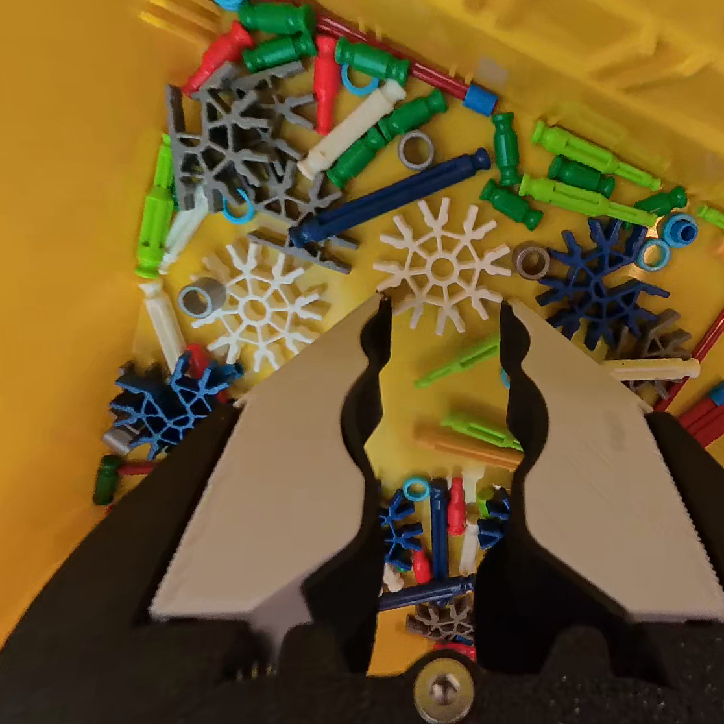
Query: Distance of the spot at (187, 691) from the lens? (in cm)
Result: 6 centimeters from the camera.
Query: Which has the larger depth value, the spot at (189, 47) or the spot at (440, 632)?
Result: The more distant is the spot at (440, 632).
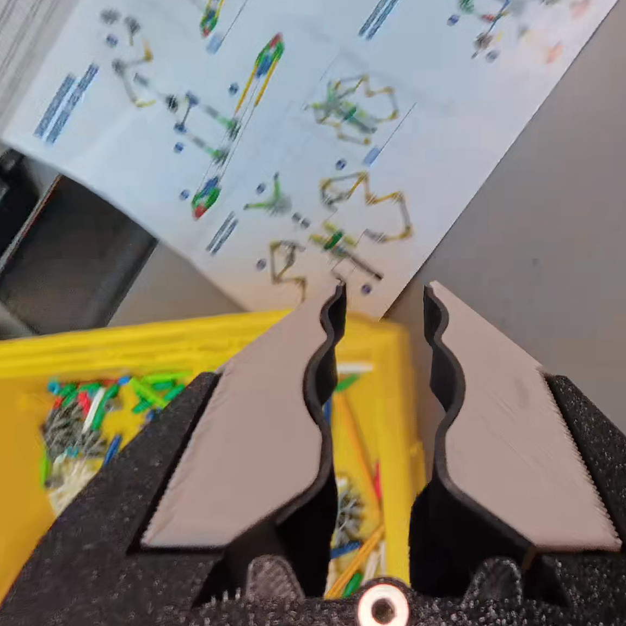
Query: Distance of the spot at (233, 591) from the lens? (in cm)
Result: 6 centimeters from the camera.
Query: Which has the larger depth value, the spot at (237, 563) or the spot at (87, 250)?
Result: The more distant is the spot at (87, 250).
